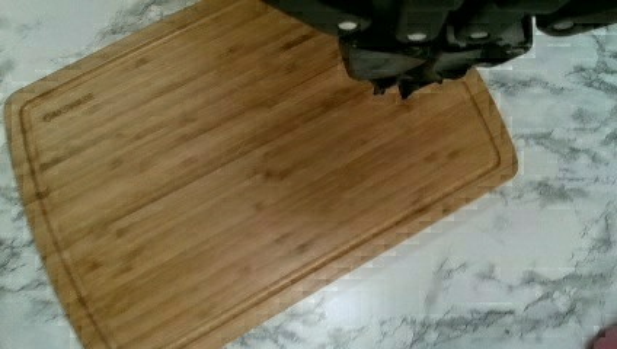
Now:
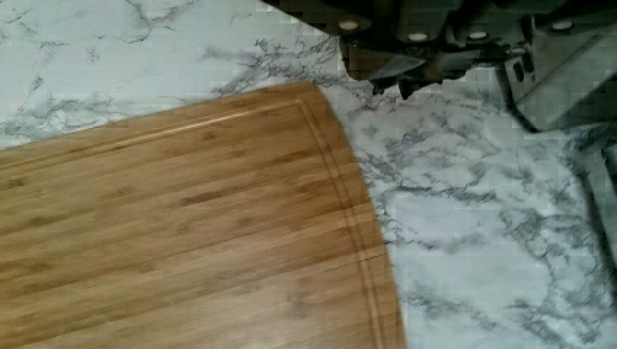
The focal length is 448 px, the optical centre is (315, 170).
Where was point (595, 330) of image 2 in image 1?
out of view
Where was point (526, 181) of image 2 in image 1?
out of view
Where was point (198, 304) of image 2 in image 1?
[320, 122]
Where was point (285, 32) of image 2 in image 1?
out of view
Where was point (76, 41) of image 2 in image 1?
out of view
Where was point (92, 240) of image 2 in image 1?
[218, 93]
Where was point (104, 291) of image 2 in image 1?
[241, 129]
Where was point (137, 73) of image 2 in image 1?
out of view
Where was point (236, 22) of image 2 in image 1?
out of view
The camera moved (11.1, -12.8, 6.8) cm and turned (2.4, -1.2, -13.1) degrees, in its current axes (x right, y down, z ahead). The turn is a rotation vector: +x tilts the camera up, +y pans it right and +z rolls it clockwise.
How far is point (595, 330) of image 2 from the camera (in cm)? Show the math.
In image 1: out of view, so can't triangulate
Estimated depth ≈ 37.2 cm
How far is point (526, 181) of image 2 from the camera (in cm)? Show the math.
In image 1: out of view, so can't triangulate
Estimated depth ≈ 40.3 cm
